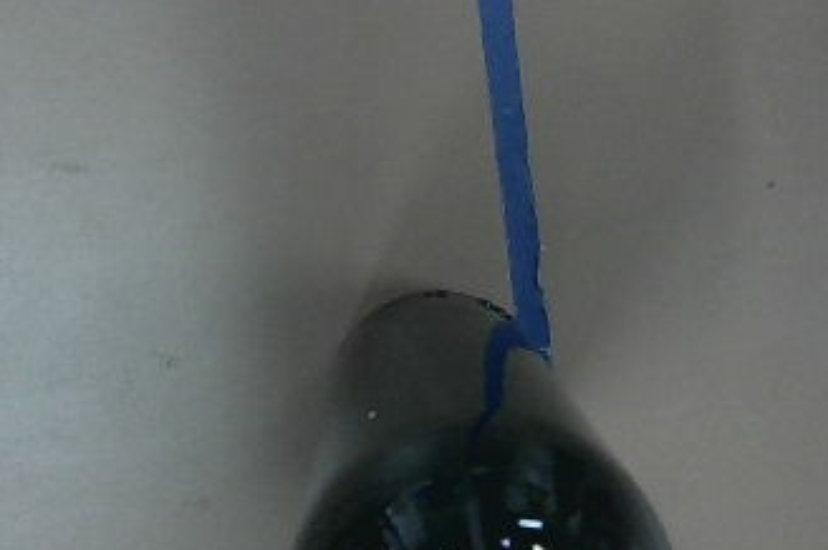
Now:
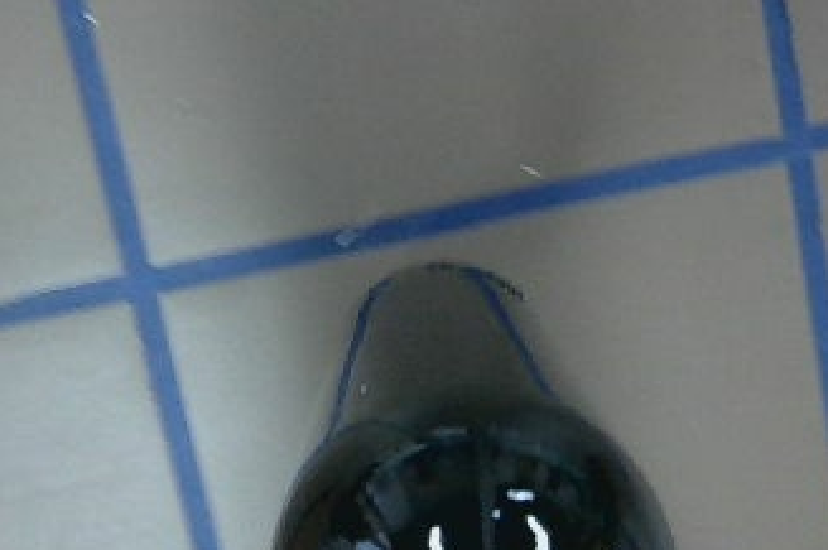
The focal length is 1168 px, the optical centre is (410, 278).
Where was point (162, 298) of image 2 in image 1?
out of view
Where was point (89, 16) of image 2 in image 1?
out of view
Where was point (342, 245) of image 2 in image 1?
out of view
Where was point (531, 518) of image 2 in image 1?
moved
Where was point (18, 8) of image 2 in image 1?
out of view
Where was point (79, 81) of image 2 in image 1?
out of view
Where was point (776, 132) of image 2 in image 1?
out of view
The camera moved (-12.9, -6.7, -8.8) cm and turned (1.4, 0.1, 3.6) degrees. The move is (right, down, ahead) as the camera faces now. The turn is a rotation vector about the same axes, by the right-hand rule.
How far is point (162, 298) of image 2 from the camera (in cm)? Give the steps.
Match in image 1: out of view, so can't triangulate
Depth by eye ~ 41.9 cm
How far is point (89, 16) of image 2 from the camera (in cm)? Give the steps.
Match in image 1: out of view, so can't triangulate
Depth by eye ~ 40.3 cm
